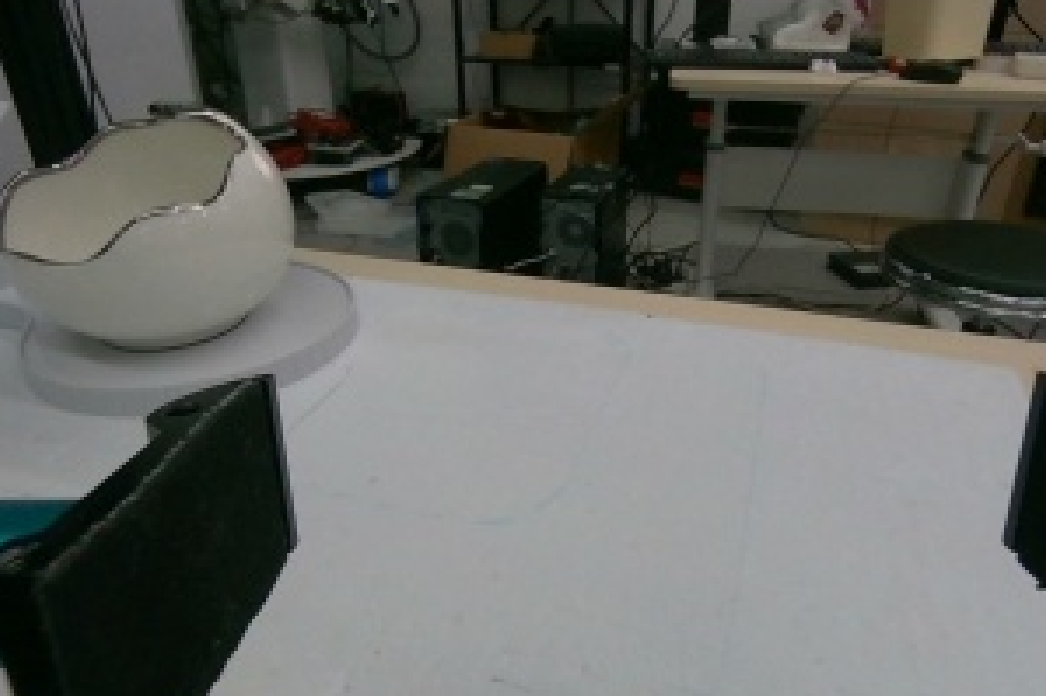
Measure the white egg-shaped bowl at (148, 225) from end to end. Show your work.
Actual span ≈ 12.7 cm
Opposite edges: (25, 300), (278, 173)
Span in pixels = √((278 − 25)² + (300 − 173)²) = 283 px
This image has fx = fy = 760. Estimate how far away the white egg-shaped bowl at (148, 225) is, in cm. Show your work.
Depth = focal length × actual span / span in pixels = 760 × 12.7 / 283 = 34.1 cm
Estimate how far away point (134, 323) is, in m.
0.349
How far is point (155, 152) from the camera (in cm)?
40.8
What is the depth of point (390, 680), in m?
0.223
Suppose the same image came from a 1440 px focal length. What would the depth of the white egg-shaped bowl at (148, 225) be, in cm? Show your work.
Depth = focal length × actual span / span in pixels = 1440 × 12.7 / 283 = 64.6 cm
